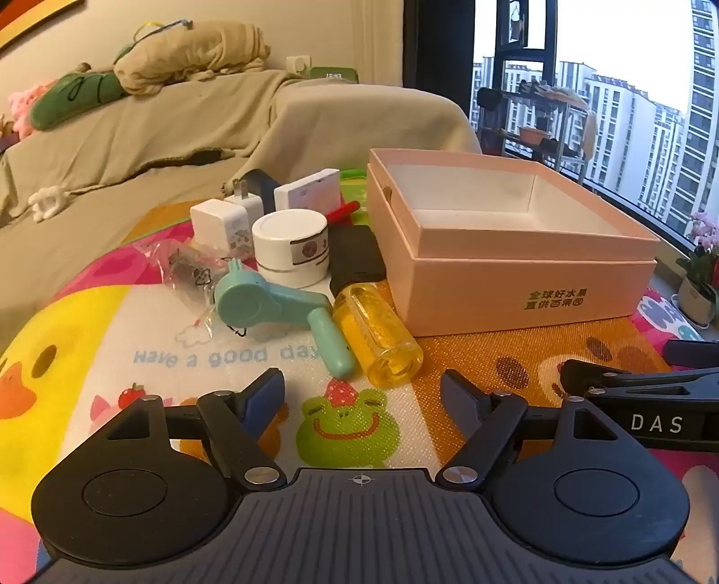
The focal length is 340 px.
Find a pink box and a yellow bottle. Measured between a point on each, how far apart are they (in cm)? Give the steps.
Pink box: at (477, 236), depth: about 16.4 cm
Yellow bottle: at (388, 353), depth: about 15.1 cm
Offset in the image plane: about 7.5 cm
Depth offset = 16.4 - 15.1 = 1.3 cm
Total distance = sqrt(offset in the image plane^2 + depth offset^2) = sqrt(7.5^2 + 1.3^2) = 7.6 cm
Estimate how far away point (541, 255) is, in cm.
17.4
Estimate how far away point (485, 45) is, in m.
2.386
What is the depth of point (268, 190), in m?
0.303
